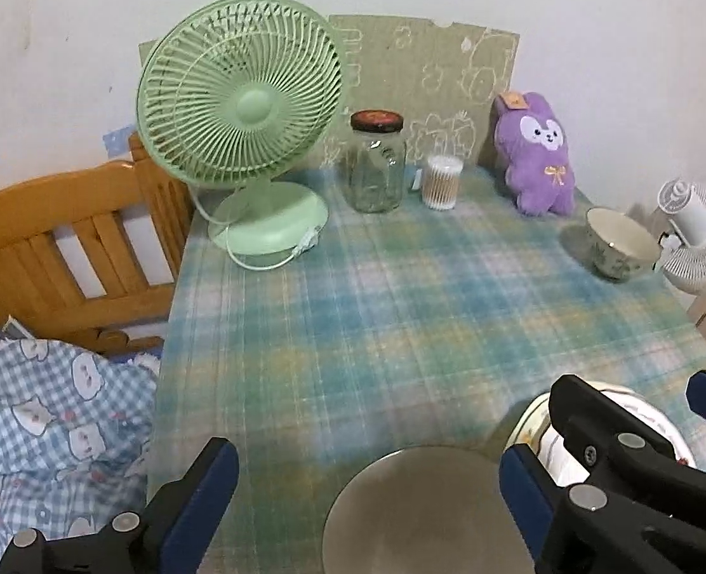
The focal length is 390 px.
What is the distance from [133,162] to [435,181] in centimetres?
46.9

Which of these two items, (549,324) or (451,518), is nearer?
(451,518)

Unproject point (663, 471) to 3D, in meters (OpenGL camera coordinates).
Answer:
(0.065, -0.036, -0.055)

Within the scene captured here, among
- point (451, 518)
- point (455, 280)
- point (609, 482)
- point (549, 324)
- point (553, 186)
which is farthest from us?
point (553, 186)

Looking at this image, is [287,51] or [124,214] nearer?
[287,51]

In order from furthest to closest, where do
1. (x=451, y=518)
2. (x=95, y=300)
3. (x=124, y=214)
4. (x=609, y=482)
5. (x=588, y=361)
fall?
(x=95, y=300) > (x=124, y=214) > (x=588, y=361) > (x=451, y=518) > (x=609, y=482)

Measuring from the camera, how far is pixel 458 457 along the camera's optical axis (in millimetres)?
212

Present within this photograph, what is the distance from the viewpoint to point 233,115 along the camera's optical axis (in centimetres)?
32.7

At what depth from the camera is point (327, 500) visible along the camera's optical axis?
27.3 cm

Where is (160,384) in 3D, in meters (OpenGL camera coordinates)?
(-0.195, -0.093, -0.351)

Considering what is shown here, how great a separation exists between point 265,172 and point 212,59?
14.7 centimetres

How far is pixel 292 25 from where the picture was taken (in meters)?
0.303

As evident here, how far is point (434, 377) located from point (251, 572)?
0.239 meters

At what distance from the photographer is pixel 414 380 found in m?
0.356

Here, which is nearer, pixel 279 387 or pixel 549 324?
pixel 279 387

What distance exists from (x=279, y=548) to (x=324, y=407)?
0.132m

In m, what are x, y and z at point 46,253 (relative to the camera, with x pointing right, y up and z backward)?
(-0.595, 0.088, -0.588)

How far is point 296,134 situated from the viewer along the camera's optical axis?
38.0 centimetres

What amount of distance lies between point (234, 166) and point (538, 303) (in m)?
0.377

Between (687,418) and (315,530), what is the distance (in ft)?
1.380

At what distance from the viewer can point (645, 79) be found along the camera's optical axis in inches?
22.07

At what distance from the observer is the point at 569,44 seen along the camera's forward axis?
0.523 m

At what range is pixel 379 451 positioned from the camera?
30.4 centimetres
